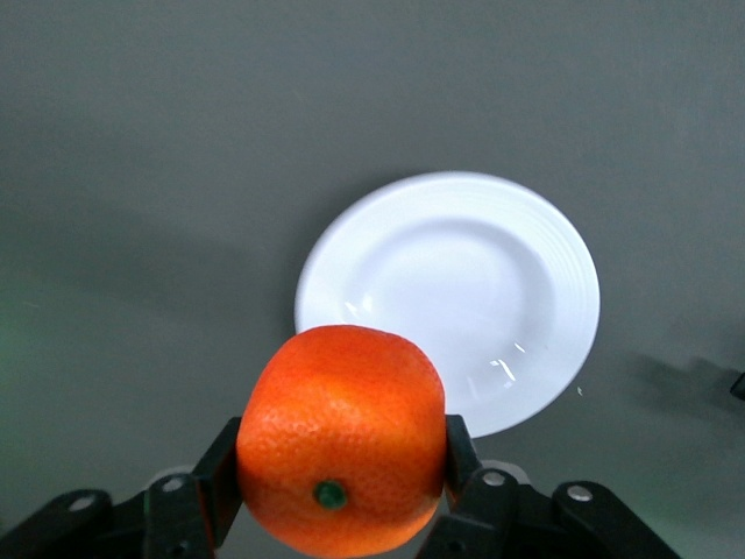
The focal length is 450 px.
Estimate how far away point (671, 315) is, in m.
0.365
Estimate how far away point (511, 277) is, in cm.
34.2
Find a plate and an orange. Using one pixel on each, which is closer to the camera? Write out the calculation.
Plate: at (463, 264), depth ≈ 34.3 cm
Orange: at (340, 445), depth ≈ 12.2 cm
Comparison: 12.2 < 34.3
Closer: orange
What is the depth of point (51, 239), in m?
0.345
